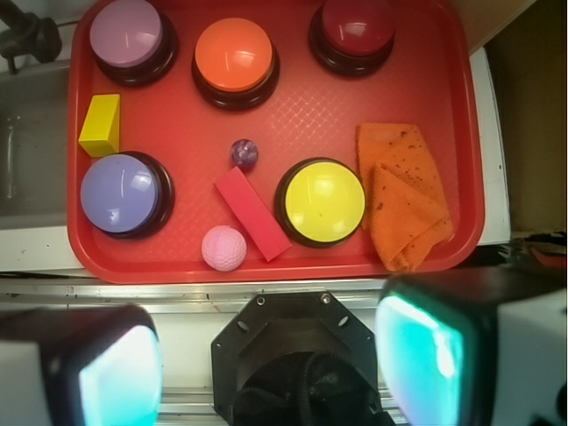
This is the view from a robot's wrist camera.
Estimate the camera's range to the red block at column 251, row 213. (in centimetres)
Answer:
In camera coordinates, the red block at column 251, row 213 has a depth of 27.5 centimetres.
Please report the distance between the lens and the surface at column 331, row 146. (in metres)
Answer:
Measured from the camera, the surface at column 331, row 146 is 0.291 metres away.
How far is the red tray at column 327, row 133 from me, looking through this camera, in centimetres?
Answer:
Looking through the camera, the red tray at column 327, row 133 is about 29.2 centimetres away.
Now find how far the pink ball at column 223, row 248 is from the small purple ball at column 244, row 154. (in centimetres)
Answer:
The 3D distance between the small purple ball at column 244, row 154 and the pink ball at column 223, row 248 comes to 8.6 centimetres.
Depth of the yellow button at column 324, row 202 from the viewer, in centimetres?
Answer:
Along the camera's viewing axis, the yellow button at column 324, row 202 is 25.7 centimetres out.
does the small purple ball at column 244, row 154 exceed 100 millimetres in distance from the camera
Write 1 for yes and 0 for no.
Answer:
1
